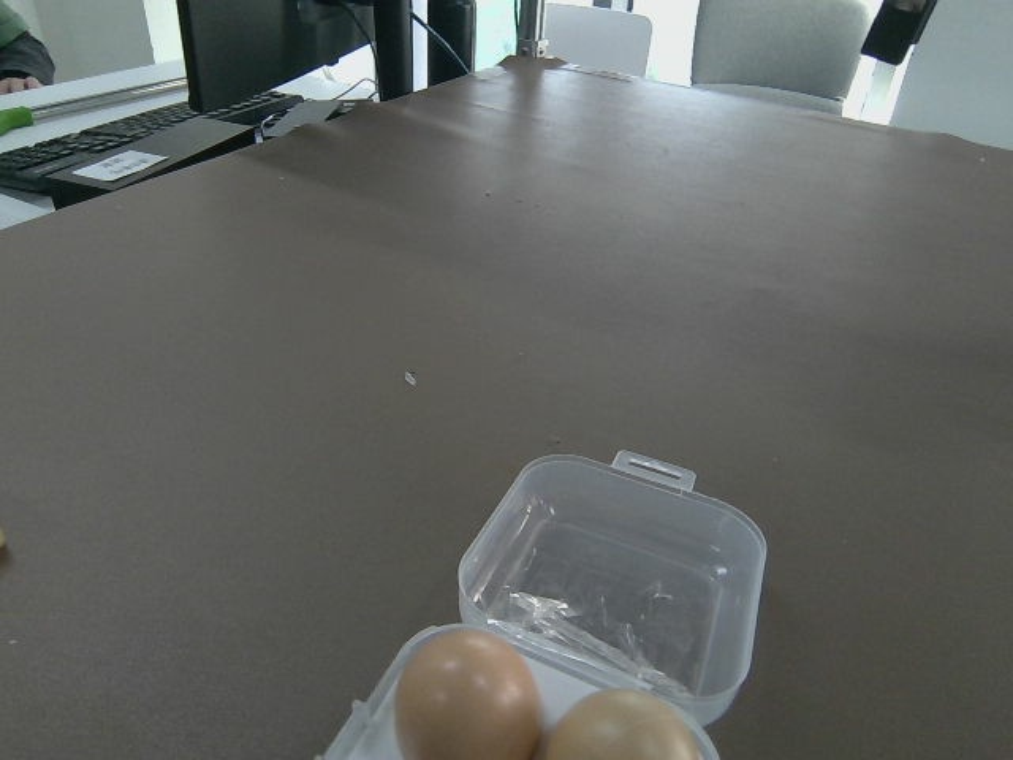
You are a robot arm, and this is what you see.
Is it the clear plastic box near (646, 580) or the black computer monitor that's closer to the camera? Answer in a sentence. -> It looks like the clear plastic box is nearer.
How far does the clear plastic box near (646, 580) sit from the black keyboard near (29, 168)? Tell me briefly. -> Roughly 84.0 cm.
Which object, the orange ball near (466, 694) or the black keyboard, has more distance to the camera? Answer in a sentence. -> It would be the black keyboard.
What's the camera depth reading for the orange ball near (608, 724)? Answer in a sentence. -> It's 18.8 cm away.
